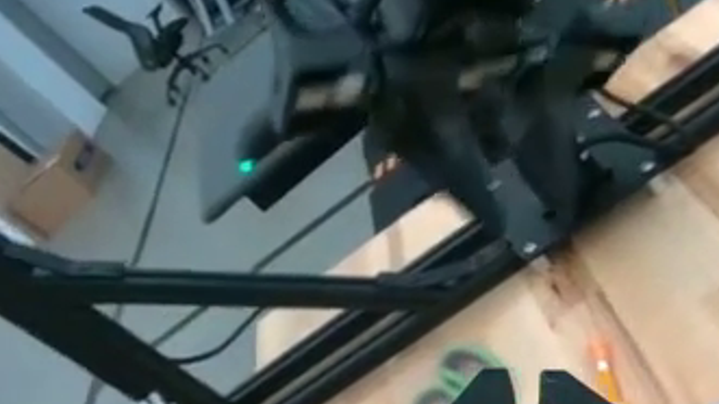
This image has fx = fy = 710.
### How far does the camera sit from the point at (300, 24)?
0.301 metres

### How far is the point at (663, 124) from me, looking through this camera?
0.547 metres

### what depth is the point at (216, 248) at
3.598 metres

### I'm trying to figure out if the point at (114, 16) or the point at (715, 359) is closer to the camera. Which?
the point at (715, 359)

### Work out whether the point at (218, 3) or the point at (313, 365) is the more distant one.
the point at (218, 3)

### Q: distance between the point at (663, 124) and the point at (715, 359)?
0.226 metres

